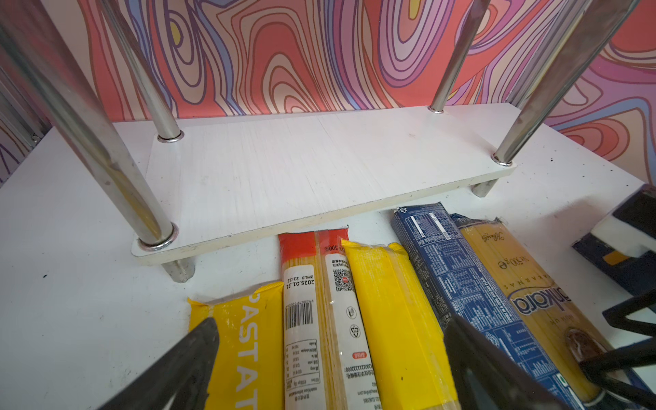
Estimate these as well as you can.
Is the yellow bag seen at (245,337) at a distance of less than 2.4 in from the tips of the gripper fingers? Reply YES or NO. NO.
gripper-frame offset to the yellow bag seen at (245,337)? 2.8 in to the left / 3.8 in down / 2.6 in forward.
